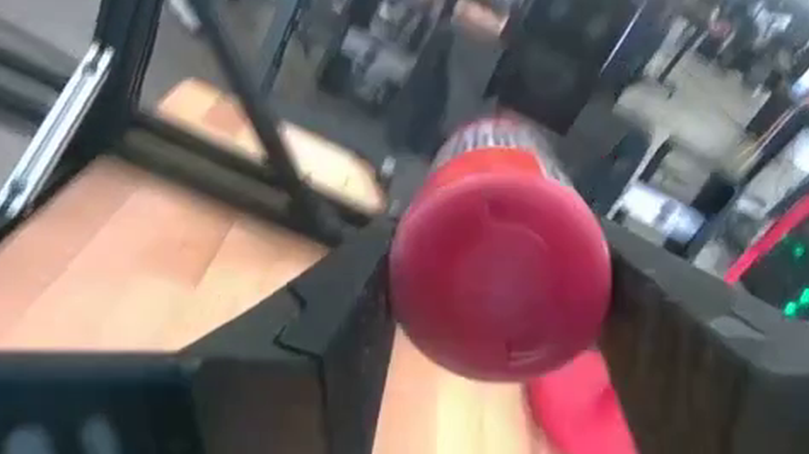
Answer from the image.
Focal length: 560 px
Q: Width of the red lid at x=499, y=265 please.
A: 3.4 cm wide.
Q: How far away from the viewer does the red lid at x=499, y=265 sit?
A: 8.5 cm or so.
